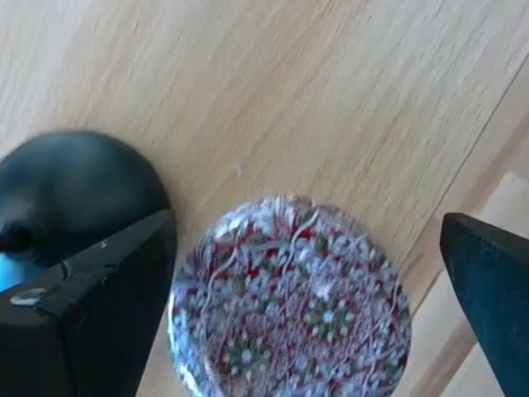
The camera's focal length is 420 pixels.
Input: Determine how far the end effector tips are from the blue-grey holder at (68, 200).
Output: About 8.1 cm.
